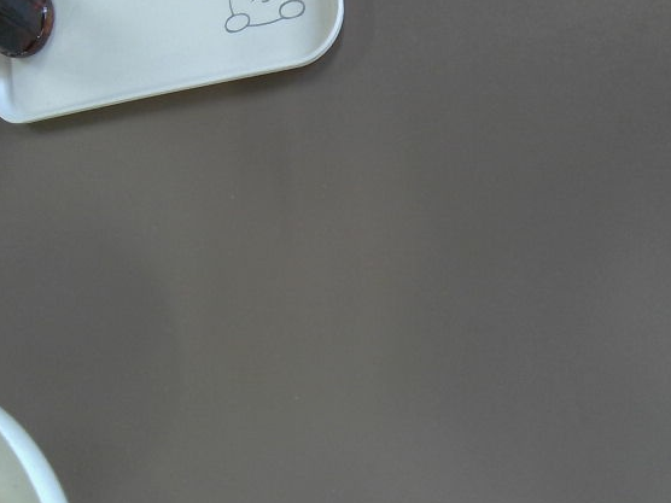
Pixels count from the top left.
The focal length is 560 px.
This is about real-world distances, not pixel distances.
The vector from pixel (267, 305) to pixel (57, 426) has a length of 21.4 centimetres.
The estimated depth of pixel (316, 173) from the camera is 36.2 centimetres.
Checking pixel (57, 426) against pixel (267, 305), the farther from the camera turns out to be pixel (57, 426).
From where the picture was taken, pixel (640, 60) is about 30.0 centimetres away.
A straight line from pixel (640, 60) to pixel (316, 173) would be 19.2 centimetres long.
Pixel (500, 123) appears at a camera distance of 32.4 centimetres.
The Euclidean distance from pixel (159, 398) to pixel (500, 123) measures 30.0 centimetres.
